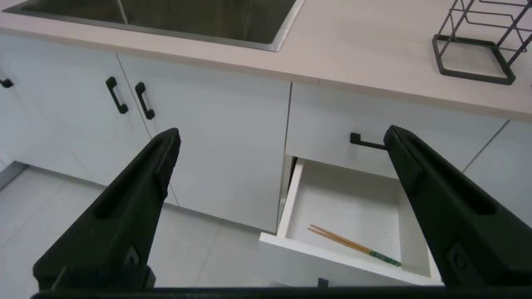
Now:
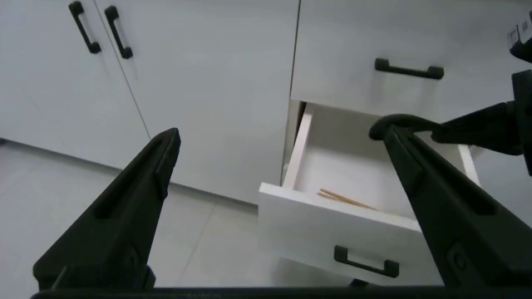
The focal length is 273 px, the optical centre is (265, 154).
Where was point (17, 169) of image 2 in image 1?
[43, 191]
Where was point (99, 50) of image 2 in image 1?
[126, 110]
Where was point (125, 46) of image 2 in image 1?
[148, 109]
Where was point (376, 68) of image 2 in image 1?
[351, 141]
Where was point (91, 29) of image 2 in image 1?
[121, 95]
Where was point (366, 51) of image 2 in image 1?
[343, 126]
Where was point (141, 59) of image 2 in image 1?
[162, 119]
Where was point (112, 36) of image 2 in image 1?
[139, 103]
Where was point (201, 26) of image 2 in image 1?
[213, 101]
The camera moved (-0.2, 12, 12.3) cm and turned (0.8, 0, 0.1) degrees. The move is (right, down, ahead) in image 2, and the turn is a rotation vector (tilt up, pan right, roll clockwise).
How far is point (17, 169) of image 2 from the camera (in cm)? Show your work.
Same point in image 1: (43, 191)
Lens distortion: small
With the camera's turn undone = (43, 191) rotated by (-0.8, 0, -0.1) degrees = (43, 195)
Shift in x = 43 - 17 = 26 px
Pixels from centre = 43 - 265 = -222 px
Depth = (focal length · move right - pixels from centre · move ahead) / shift = (273 · (-0.2) - (-222) · 12.3) / 26 = (-54.6 - (-2730.6)) / 26 = 2676 / 26 = 102.9 cm
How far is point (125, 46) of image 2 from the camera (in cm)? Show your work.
Same point in image 1: (148, 109)
Lens distortion: small
With the camera's turn undone = (148, 109) rotated by (-0.8, 0, -0.1) degrees = (148, 113)
Shift in y = 113 - 46 = 67 px
Pixels from centre = 113 - 154 = -41 px
Depth = (focal length · move down - pixels from centre · move ahead) / shift = (273 · 12 - (-41) · 12.3) / 67 = (3276 - (-504.3)) / 67 = 3780.3 / 67 = 56.4 cm
